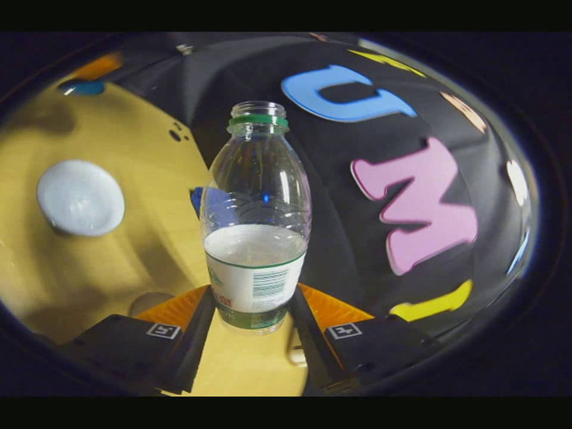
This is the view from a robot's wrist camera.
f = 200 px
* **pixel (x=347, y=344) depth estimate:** 0.06 m.
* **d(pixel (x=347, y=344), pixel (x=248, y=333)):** 0.09 m.
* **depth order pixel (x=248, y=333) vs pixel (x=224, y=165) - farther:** Pixel (x=248, y=333).
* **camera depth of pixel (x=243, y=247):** 0.09 m.
